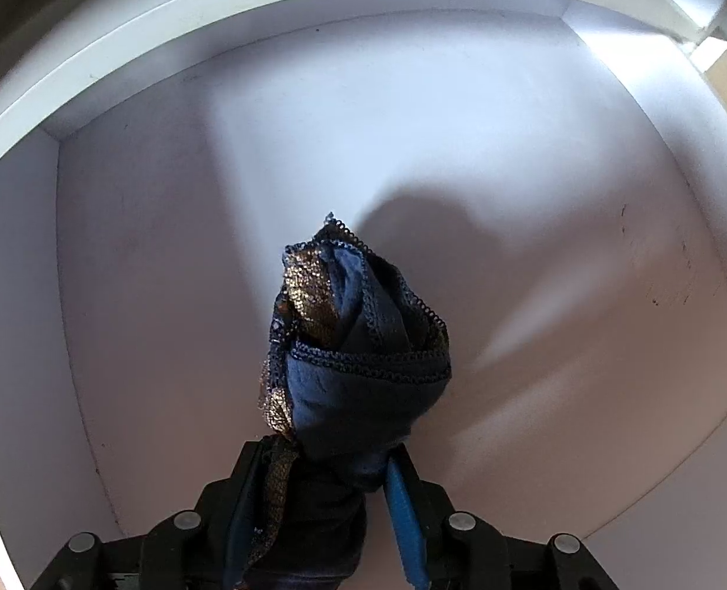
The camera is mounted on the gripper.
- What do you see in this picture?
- A gripper's two black fingers are around a bunched-up piece of dark blue fabric with shiny gold-brown parts, inside a white drawer or box.
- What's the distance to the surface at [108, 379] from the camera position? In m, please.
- 0.135 m
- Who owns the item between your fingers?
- I can't tell from the photo.
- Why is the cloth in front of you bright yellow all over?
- It isn't; it's mostly dark blue.
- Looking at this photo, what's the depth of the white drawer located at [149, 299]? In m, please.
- 0.142 m
